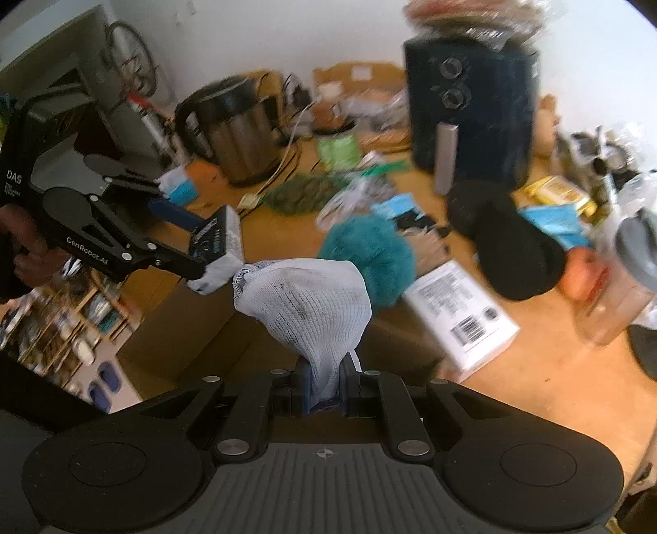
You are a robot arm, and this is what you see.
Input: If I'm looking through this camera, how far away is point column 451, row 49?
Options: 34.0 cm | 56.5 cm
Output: 34.0 cm
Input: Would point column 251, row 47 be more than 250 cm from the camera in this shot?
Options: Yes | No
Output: No
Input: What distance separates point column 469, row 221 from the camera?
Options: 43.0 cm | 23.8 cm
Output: 43.0 cm
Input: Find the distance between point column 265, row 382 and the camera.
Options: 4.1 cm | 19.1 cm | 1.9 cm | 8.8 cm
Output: 8.8 cm
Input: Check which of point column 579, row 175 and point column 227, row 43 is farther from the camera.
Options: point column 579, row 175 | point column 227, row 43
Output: point column 227, row 43
